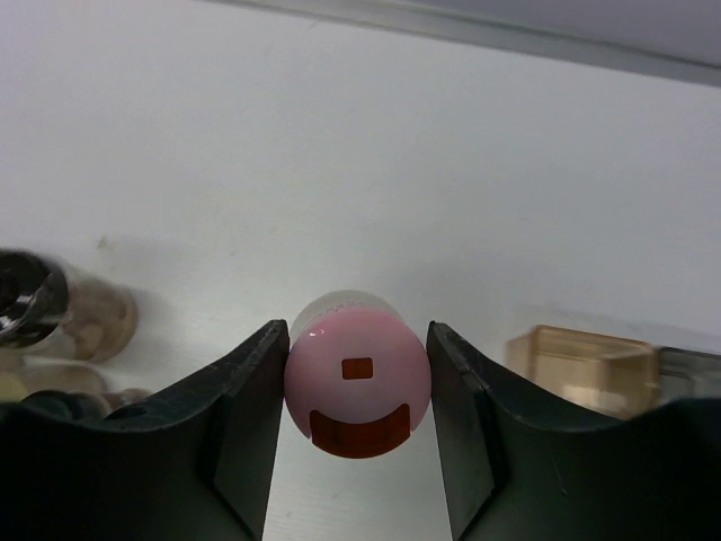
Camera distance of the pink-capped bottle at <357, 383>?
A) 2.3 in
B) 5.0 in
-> B)
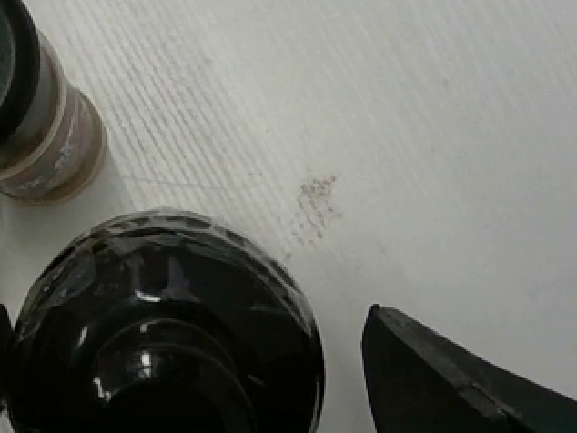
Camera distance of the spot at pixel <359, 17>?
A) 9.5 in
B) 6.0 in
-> A)
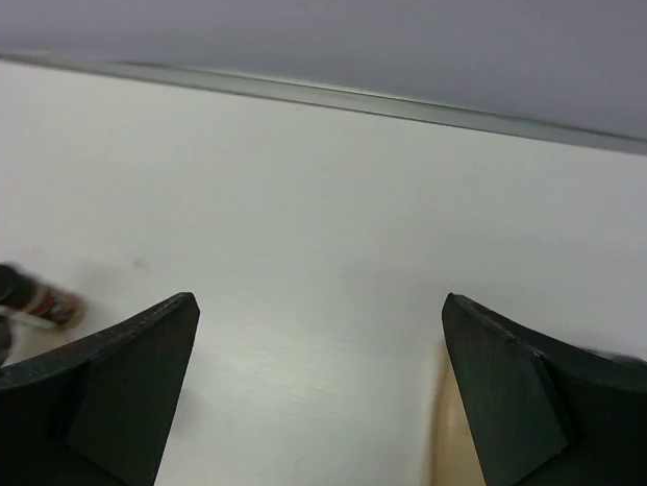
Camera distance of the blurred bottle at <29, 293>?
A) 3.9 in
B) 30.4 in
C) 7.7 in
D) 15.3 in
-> D)
